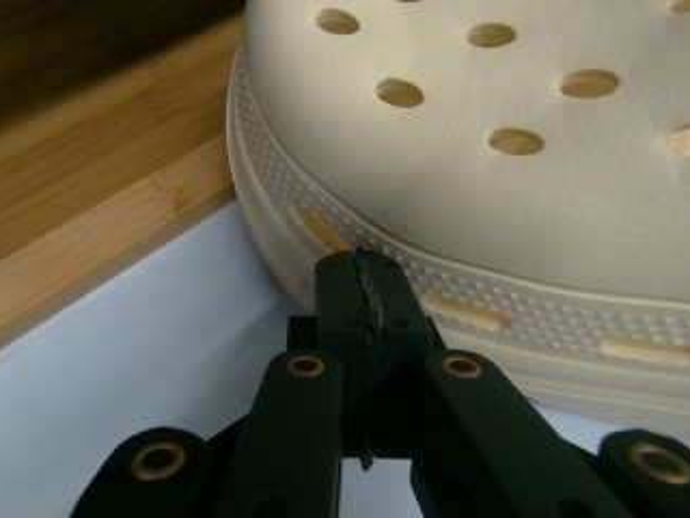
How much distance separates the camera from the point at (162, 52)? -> 184 mm
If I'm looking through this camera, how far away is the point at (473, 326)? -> 98 mm
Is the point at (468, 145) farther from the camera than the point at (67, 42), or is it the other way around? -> the point at (67, 42)
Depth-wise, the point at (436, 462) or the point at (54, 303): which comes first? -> the point at (436, 462)
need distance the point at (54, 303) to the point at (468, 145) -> 120 mm
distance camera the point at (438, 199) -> 93 mm
